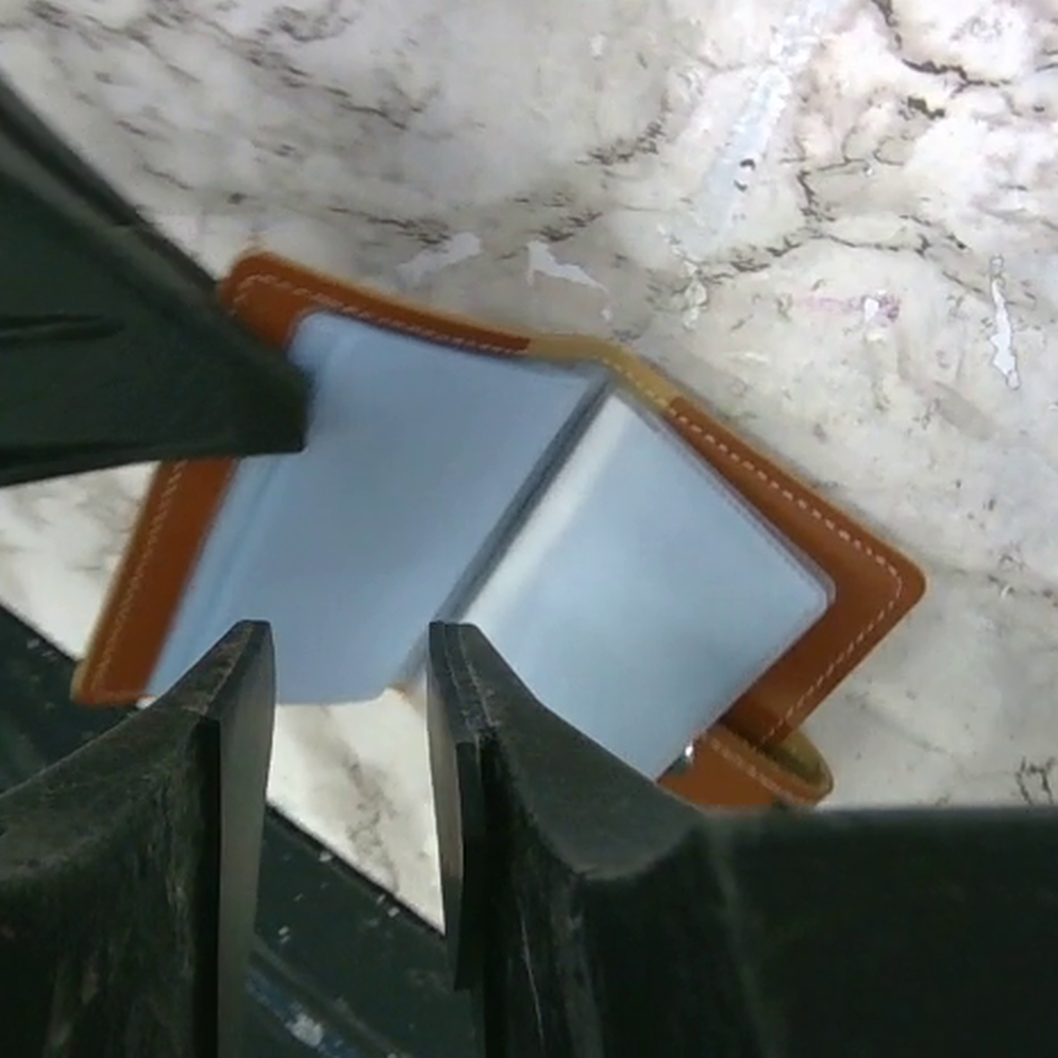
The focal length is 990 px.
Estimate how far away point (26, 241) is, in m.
0.14
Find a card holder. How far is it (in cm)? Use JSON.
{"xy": [754, 593], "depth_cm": 18.5}
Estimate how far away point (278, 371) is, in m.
0.17
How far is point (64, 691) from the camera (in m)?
0.33
